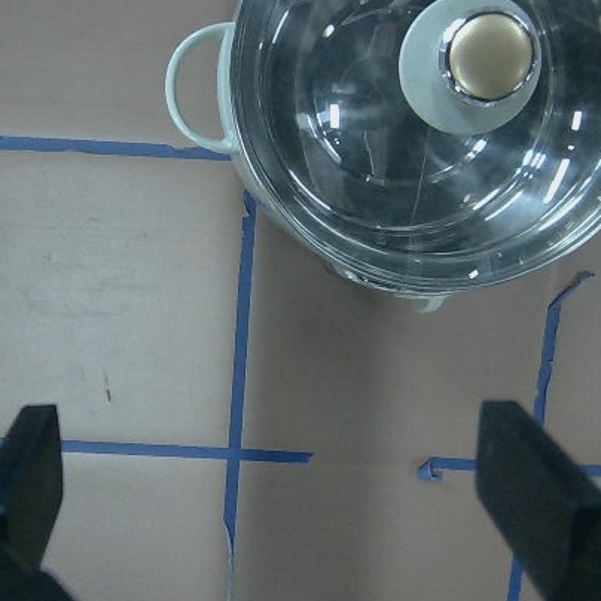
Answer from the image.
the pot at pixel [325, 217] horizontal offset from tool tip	Right 4.6cm
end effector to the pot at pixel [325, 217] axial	25.6cm
